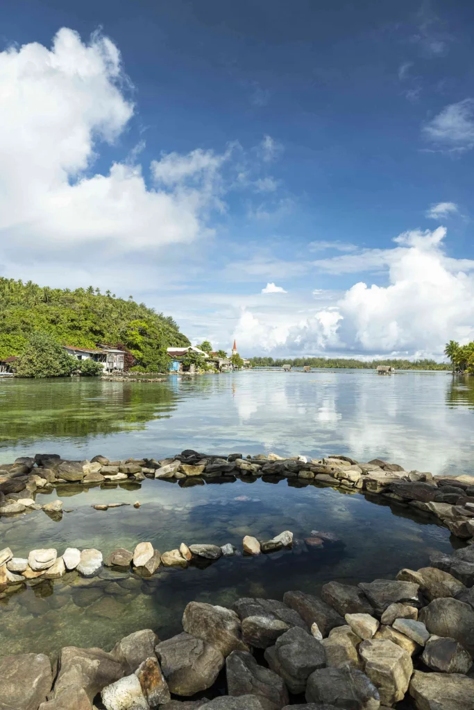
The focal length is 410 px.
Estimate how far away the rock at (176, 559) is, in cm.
560.2
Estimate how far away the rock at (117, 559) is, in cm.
550.8
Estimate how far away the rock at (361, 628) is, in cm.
400.4
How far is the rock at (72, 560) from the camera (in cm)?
539.1
